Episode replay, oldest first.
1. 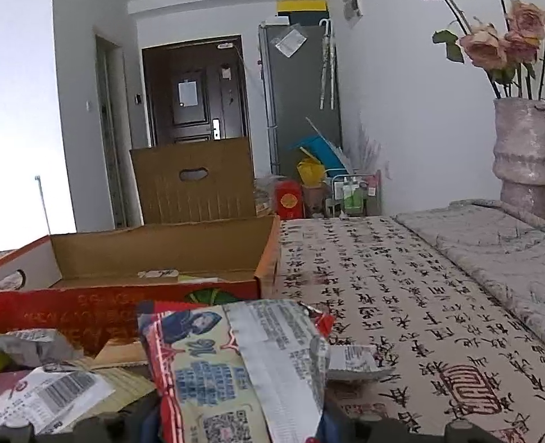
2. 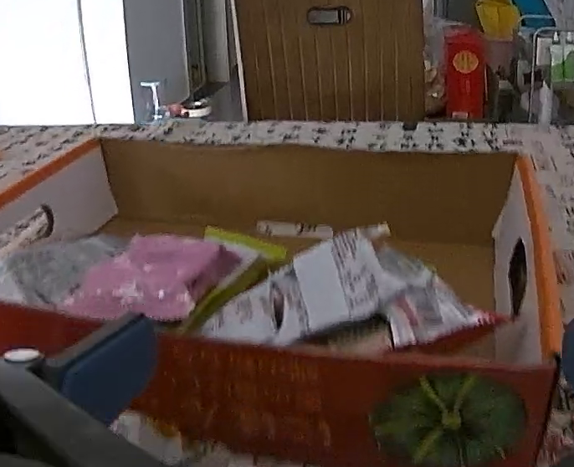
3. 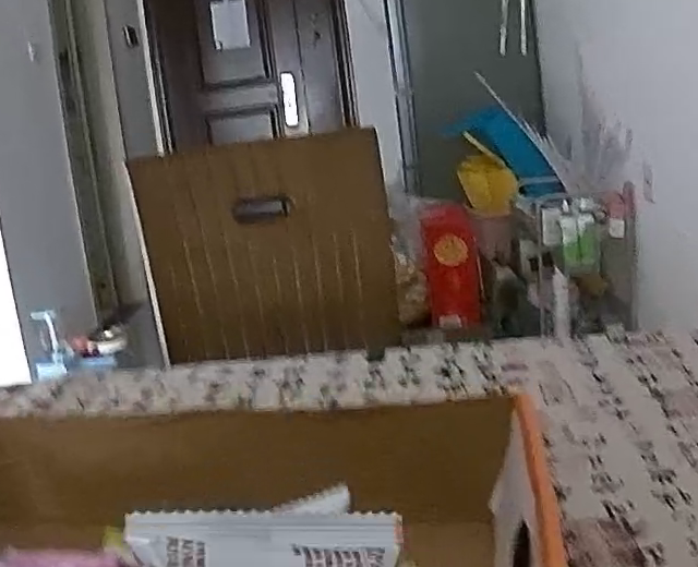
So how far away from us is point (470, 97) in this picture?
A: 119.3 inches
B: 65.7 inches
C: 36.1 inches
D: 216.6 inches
A
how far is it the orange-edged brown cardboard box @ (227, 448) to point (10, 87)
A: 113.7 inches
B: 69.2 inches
A
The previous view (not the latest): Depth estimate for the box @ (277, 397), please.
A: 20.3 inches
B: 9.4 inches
B
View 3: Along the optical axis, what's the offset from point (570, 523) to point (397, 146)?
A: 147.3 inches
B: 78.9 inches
A
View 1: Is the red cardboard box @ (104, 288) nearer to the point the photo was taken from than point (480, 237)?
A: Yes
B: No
A
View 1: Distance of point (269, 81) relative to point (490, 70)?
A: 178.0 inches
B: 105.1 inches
B
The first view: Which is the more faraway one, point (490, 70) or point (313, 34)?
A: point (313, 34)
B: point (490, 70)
A
